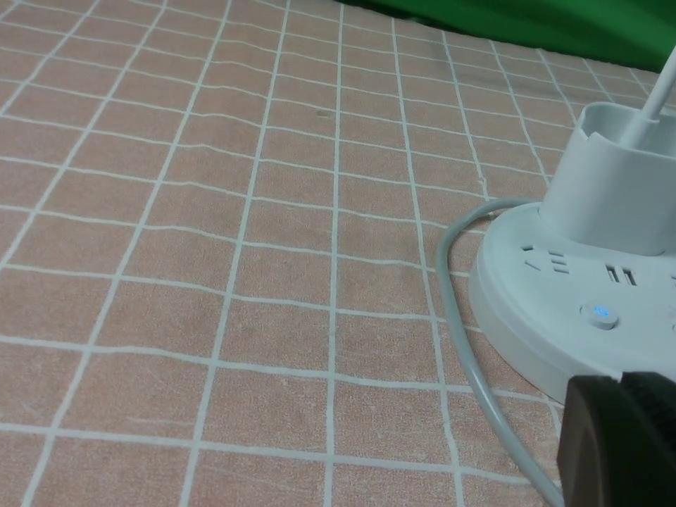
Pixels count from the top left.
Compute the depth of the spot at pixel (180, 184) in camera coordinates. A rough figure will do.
The depth is 0.36 m.
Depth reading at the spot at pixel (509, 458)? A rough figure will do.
Depth: 0.25 m.
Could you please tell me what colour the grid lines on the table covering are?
The grid lines are white.
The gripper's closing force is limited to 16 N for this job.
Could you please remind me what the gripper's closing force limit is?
The closing force limit is 16 N.
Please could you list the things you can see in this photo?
I can see a checked table covering, a round white device with slots and a cup-shaped holder, a cable, a dark gripper part at the lower right and something green at the top.
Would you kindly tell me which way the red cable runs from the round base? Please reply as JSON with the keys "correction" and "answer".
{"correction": "The cable is grey, not red.", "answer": "It curves out from the left side of the base and runs down towards the bottom of the photo."}
